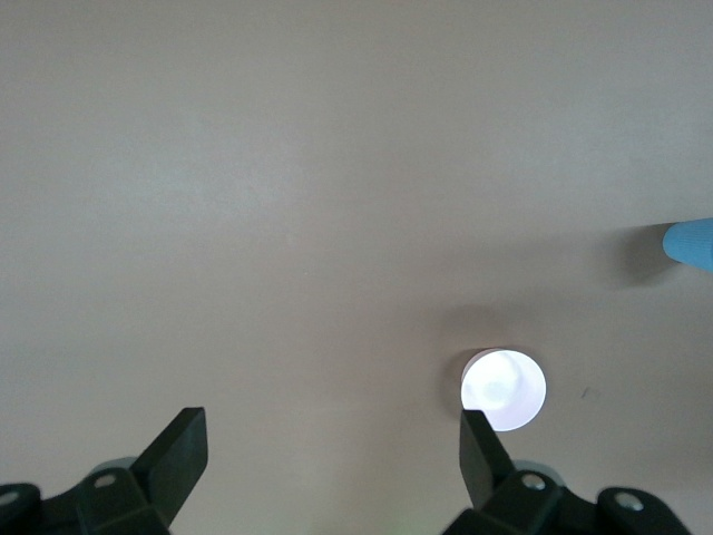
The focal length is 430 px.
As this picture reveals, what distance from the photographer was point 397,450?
643 millimetres

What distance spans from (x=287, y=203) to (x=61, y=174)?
0.314m

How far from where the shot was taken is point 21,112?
0.579 m

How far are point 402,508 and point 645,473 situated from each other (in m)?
0.372

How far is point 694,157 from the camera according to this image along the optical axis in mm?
586

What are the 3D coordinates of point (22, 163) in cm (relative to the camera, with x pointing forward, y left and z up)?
(58.8, 46.3, 15.0)

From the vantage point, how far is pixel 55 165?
588 mm

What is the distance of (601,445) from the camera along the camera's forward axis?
64.2cm

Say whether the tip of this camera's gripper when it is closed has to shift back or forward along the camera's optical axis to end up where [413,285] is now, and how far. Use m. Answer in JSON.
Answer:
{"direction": "forward", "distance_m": 0.446}

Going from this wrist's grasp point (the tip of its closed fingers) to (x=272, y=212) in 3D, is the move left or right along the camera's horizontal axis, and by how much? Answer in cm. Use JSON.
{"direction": "left", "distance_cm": 11.1}

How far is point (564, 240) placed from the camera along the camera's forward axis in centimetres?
60.2

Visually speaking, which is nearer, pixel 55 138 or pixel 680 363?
pixel 55 138

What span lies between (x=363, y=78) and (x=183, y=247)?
0.339 metres

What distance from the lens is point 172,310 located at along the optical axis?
0.615 meters

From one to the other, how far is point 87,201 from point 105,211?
0.091ft

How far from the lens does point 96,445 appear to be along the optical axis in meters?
0.642

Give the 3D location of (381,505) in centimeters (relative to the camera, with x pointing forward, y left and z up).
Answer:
(65.6, -3.3, -35.6)

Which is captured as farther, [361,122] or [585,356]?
[585,356]

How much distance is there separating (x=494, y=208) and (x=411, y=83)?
20.3 centimetres

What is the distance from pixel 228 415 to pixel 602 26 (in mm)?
744

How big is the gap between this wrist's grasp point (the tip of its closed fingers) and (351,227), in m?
0.453

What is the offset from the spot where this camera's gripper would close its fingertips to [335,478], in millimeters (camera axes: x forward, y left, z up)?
(485, 26, -249)

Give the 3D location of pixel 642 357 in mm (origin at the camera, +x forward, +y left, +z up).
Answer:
(625, -412, -124)

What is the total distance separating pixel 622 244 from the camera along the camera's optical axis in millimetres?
603

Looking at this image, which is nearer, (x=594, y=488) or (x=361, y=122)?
(x=361, y=122)
